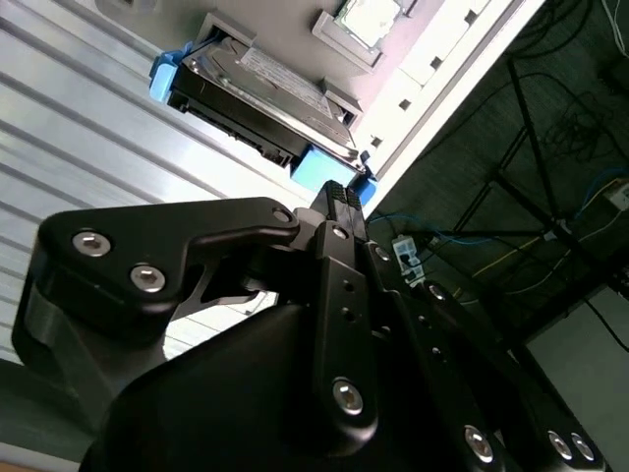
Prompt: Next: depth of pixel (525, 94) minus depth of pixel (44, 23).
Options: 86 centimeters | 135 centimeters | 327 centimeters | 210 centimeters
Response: 86 centimeters

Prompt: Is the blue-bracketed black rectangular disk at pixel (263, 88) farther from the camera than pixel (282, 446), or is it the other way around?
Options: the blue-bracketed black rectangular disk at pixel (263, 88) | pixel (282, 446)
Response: the blue-bracketed black rectangular disk at pixel (263, 88)

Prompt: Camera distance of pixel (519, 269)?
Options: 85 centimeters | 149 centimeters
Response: 149 centimeters

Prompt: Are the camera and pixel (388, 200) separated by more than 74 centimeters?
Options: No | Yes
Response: Yes

